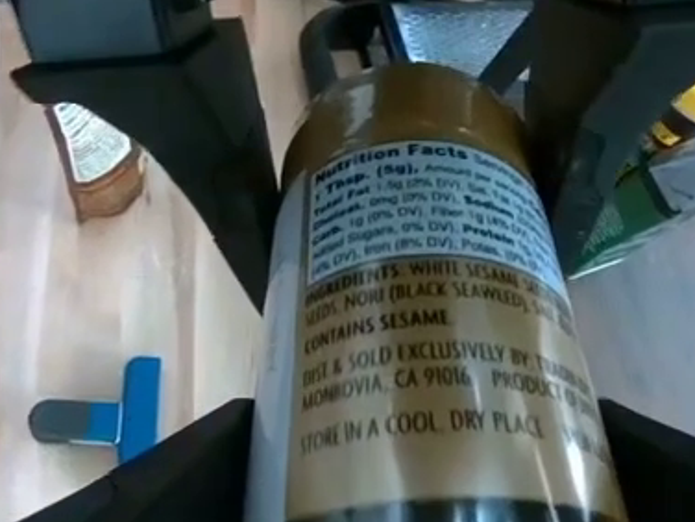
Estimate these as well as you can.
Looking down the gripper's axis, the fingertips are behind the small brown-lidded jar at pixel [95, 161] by 10in.
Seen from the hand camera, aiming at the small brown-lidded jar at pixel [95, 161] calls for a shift up.
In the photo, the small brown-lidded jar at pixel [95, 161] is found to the left of the gripper.
